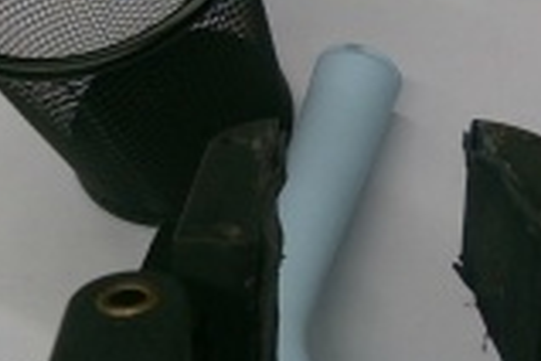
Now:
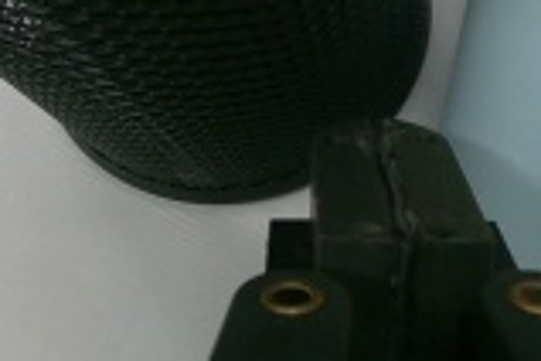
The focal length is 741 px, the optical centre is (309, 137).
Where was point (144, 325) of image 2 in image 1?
hidden
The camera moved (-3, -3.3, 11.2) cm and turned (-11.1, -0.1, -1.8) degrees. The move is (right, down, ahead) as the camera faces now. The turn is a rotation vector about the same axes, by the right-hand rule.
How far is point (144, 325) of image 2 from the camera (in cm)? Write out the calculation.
Same point in image 1: hidden, so can't triangulate
Depth ≈ 14.0 cm
